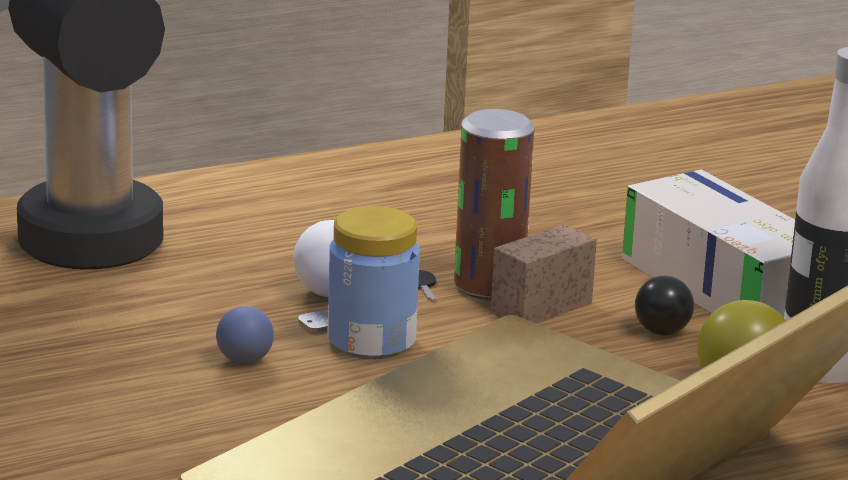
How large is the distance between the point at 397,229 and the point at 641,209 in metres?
0.25

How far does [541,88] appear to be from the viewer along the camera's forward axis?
9.315 ft

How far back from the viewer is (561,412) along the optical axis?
58.91 inches

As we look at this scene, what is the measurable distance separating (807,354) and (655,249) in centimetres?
38.5

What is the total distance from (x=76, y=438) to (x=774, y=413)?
449 mm

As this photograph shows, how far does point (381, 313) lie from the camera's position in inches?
61.61

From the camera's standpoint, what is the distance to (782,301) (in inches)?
64.38

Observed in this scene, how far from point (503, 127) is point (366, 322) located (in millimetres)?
181

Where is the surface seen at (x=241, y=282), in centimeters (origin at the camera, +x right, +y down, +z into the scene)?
(-13.6, 3.2, 169.2)

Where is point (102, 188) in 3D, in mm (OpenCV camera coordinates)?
(-241, -39, 1700)

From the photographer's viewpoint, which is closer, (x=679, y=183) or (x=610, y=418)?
(x=610, y=418)

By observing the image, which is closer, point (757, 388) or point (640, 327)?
point (757, 388)

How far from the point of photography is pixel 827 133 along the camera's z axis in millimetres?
1532

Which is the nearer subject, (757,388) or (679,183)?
(757,388)

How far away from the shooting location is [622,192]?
188.1 centimetres

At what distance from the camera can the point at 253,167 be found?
6.235 feet

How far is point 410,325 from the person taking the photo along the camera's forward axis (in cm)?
158.5
